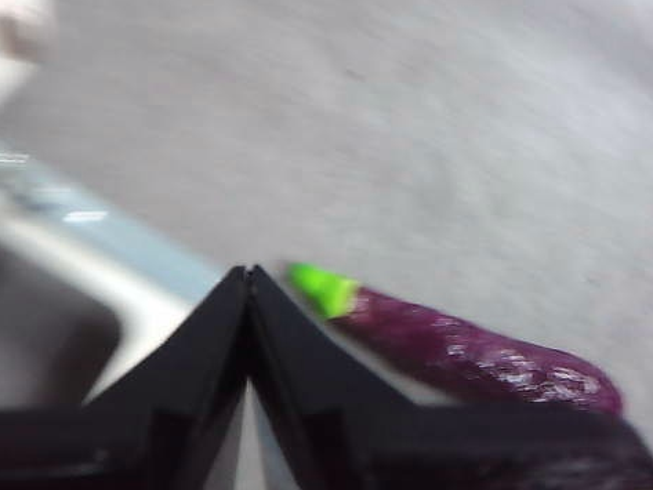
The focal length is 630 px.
The off-center distance of the eggplant from the gripper centerline is 11 cm to the right.
In the tool frame, the up-or-down offset from the tool line to the eggplant is 12 cm down.
Ignoring sideways offset, the eggplant is ahead of the fingertips along the gripper's pointing direction by 14 cm.
